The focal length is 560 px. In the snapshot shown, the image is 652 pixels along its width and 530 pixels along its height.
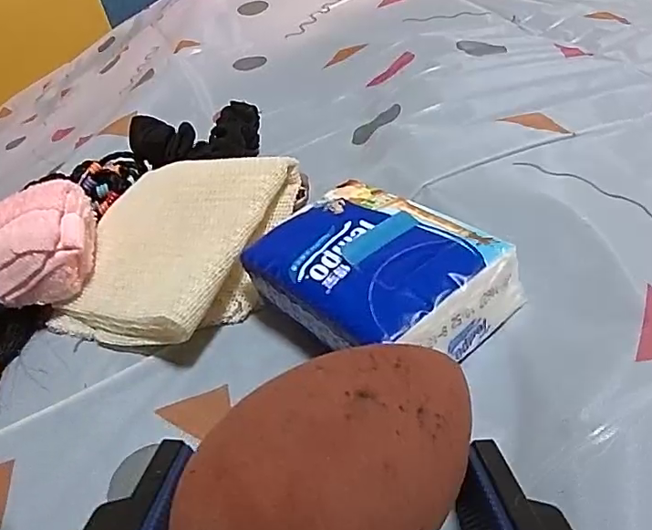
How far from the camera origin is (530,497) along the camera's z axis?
111 mm

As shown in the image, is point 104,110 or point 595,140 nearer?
point 595,140

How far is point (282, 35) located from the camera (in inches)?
17.85

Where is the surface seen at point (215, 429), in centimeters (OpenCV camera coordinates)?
(-2.2, 3.3, 10.9)

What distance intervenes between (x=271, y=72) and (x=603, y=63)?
0.770 feet

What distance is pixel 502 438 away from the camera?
0.126 meters

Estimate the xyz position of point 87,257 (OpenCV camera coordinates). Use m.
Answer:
(-0.098, -0.004, 0.216)

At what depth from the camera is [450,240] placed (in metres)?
0.156

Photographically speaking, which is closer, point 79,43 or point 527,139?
point 527,139

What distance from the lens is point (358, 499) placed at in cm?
8.8

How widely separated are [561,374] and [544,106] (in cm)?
16.6

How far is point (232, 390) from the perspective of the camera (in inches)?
6.58

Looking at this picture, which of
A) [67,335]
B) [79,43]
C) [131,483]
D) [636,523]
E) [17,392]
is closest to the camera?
[636,523]

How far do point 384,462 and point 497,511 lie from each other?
0.022m

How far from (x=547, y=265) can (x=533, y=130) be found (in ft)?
0.306

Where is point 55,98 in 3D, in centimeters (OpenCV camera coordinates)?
(-37.2, -23.6, 68.6)

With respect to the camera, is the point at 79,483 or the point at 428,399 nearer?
the point at 428,399

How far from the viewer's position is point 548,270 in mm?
166

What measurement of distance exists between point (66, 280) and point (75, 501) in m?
0.097

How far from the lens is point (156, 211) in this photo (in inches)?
8.81

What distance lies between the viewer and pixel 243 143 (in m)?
0.275

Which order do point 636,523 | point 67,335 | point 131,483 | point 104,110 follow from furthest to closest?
point 104,110 → point 67,335 → point 131,483 → point 636,523

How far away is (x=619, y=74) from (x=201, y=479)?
0.296 metres
